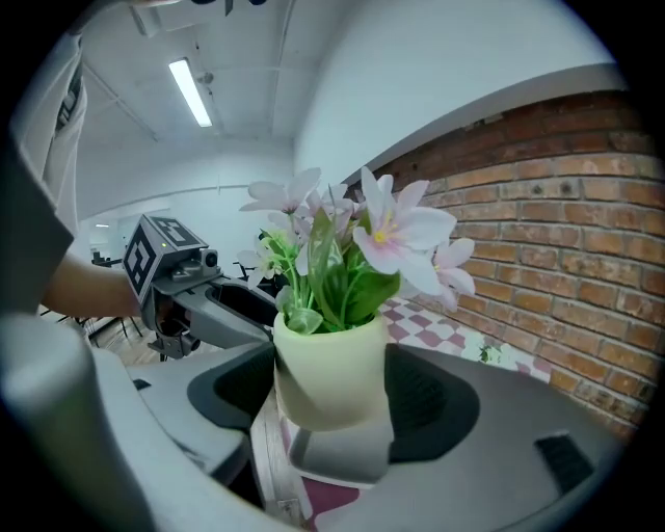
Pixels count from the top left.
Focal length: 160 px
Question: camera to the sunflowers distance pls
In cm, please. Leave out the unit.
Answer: No sunflowers in this image.

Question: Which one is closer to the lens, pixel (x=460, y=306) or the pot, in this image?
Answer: pot

